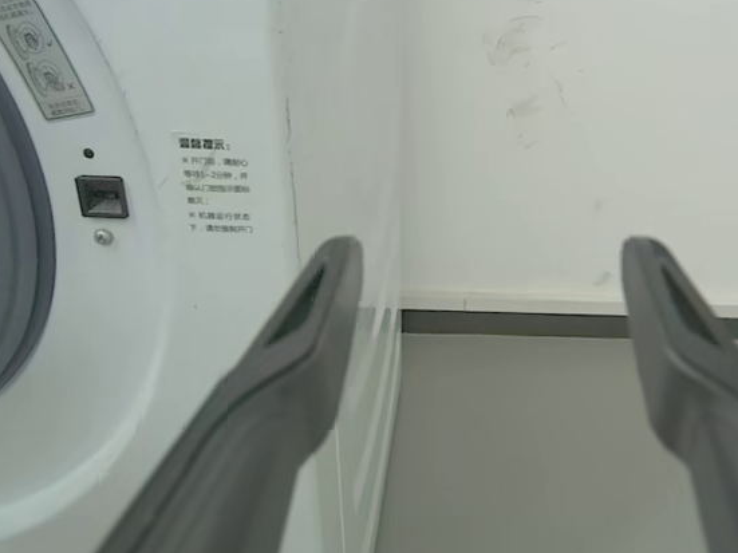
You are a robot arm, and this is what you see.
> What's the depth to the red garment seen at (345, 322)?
I don't see a red garment.
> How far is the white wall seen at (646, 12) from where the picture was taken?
Roughly 31.6 inches.
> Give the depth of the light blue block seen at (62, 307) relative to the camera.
This image doesn't seem to have a light blue block in it.
